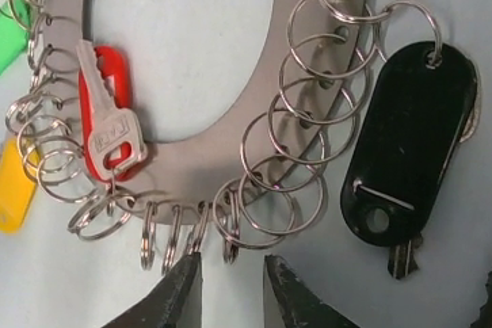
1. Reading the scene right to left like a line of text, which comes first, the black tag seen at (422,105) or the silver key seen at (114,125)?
the black tag
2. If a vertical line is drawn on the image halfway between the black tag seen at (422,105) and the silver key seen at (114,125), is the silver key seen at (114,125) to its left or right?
left
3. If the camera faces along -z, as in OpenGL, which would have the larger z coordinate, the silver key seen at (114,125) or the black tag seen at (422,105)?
the black tag
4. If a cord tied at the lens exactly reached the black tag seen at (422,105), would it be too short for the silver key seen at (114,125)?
yes
